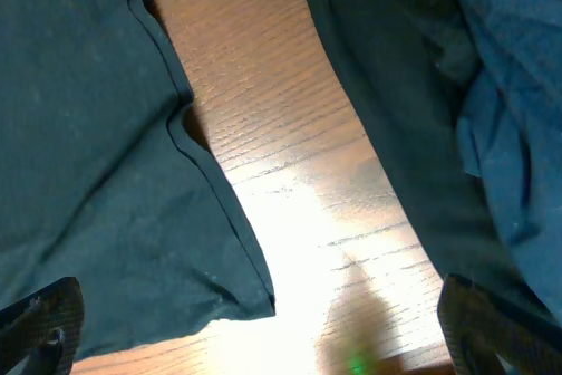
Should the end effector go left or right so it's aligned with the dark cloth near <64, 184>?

left

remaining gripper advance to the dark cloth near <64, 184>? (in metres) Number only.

0.173

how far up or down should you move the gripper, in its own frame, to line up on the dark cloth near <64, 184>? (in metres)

down: 0.051

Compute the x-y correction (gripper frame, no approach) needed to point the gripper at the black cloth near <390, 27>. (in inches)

right: 3.0, up: 2.4

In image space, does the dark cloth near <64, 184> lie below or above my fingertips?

above

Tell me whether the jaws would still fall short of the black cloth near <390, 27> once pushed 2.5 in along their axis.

yes

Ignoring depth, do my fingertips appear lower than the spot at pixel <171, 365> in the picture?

no

